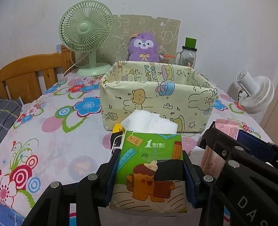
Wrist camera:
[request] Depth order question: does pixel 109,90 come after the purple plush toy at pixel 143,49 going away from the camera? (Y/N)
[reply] N
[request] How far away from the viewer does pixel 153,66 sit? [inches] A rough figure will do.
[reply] 12 inches
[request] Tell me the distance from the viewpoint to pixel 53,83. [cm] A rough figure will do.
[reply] 67 centimeters
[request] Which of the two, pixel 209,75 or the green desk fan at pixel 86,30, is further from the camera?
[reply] Pixel 209,75
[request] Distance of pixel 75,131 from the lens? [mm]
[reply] 238 millimeters
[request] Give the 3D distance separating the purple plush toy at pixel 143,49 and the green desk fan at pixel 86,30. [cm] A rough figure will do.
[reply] 26 centimeters
